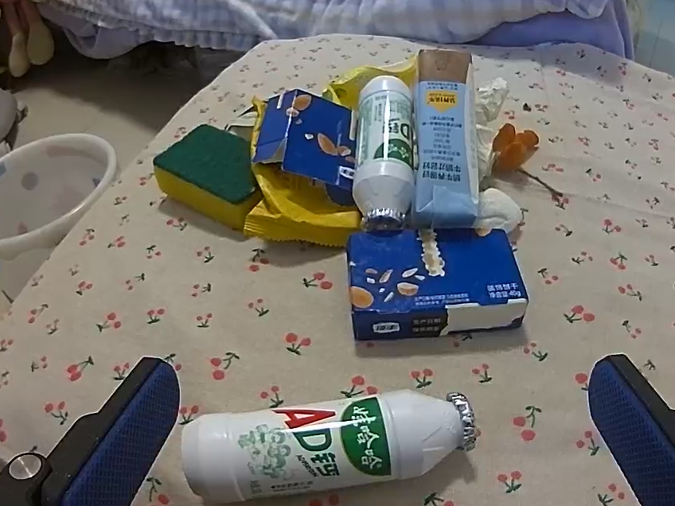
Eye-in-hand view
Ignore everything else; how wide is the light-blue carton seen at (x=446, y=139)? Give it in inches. I'd put it at 1.4 inches.
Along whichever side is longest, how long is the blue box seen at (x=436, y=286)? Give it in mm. I make the blue box seen at (x=436, y=286) about 92 millimeters.
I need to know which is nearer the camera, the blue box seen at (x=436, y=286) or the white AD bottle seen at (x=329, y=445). It looks like the white AD bottle is nearer.
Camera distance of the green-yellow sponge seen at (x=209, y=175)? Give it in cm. Depth: 31.4 centimeters.
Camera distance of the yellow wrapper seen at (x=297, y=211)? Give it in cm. About 29.8 centimeters from the camera.
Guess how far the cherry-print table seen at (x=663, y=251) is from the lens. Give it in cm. Its depth is about 31.3 centimeters.
